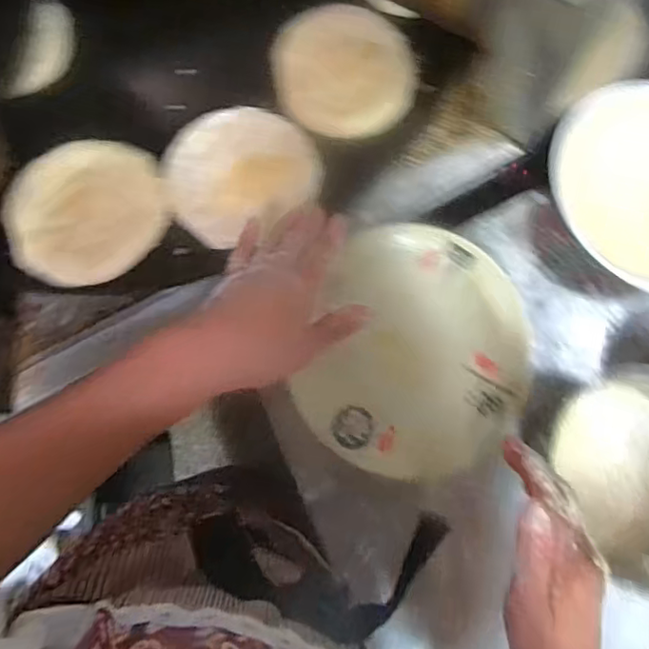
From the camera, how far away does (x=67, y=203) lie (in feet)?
1.900

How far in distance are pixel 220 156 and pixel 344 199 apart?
135 millimetres

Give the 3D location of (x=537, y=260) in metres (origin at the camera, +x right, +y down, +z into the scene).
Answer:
(0.247, -0.075, 0.656)

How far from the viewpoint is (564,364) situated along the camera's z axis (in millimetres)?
630

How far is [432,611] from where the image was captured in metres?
0.642

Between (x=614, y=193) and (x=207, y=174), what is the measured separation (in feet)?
1.391

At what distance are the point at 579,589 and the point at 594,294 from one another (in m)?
0.346

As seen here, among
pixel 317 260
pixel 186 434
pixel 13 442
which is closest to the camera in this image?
pixel 13 442

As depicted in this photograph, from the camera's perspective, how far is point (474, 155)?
64.3cm

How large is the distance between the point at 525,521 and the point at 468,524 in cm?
26.6

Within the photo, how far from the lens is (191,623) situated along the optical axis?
1.042 ft

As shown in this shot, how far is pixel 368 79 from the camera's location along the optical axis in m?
0.581

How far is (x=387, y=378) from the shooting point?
2.160 ft

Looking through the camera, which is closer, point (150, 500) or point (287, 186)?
point (287, 186)

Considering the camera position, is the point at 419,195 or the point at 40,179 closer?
the point at 40,179

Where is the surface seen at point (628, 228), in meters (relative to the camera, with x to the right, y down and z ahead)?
(0.321, -0.100, 0.581)

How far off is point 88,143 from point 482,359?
45.8cm

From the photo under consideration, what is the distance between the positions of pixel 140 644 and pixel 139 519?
0.336 meters

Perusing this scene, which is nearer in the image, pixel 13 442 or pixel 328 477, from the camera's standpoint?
pixel 13 442

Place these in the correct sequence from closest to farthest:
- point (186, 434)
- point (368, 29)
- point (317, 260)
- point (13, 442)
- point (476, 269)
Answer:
point (13, 442) → point (317, 260) → point (368, 29) → point (476, 269) → point (186, 434)

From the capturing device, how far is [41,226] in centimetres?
57.8

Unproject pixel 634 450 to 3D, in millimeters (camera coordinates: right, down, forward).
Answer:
(315, 125, 600)

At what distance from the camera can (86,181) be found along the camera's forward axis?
22.83 inches
